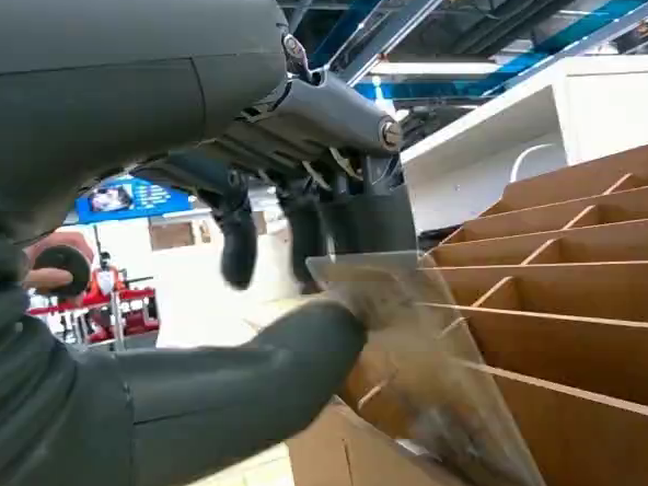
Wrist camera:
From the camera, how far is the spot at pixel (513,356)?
14.4 cm
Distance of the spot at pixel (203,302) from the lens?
171.1 cm
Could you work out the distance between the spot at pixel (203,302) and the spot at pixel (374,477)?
164.5 cm
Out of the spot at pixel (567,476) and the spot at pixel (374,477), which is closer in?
the spot at pixel (567,476)
